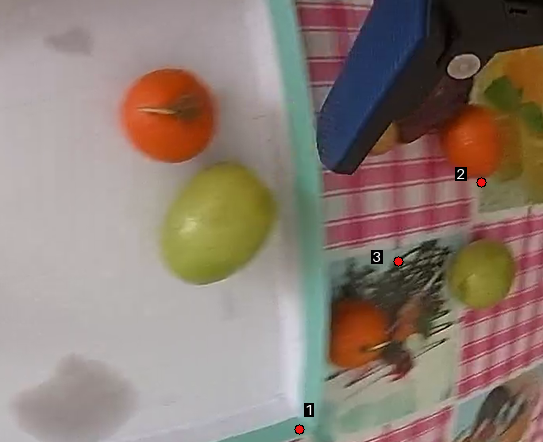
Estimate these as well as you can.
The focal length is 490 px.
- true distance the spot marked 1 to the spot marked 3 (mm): 103
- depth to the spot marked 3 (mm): 261
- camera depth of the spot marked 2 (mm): 276
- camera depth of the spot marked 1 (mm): 223
